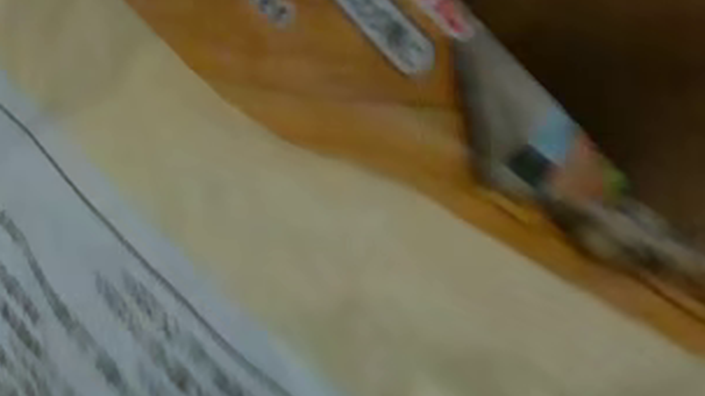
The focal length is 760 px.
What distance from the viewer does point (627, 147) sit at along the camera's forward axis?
0.333 feet

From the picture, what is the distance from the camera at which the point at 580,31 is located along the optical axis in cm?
9.7

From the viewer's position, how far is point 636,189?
0.340ft

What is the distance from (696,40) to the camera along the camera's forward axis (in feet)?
0.303

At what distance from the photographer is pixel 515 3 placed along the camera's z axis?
3.90 inches

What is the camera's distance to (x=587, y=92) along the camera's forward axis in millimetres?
100
